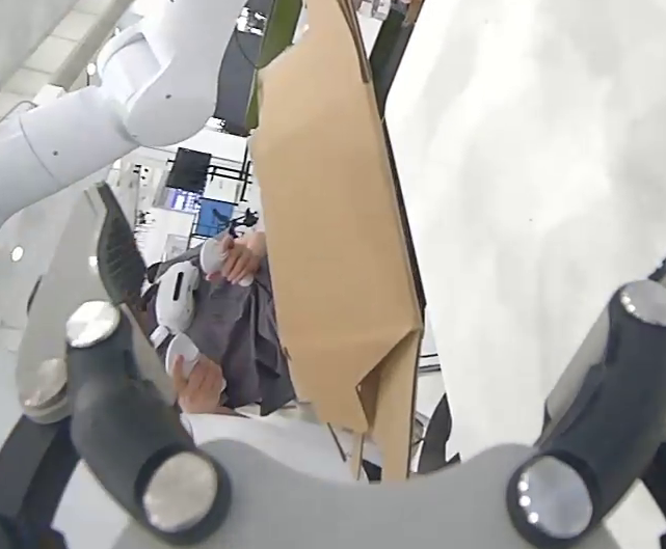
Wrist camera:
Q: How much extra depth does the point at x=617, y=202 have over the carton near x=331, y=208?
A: 9.4 centimetres
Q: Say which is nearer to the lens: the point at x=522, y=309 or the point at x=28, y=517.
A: The point at x=28, y=517
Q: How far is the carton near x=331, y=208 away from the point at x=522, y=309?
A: 23.8 centimetres
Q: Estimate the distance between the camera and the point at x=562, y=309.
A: 31.9 centimetres
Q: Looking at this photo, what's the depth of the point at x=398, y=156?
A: 65.5 centimetres
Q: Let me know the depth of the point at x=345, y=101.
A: 16.8 centimetres
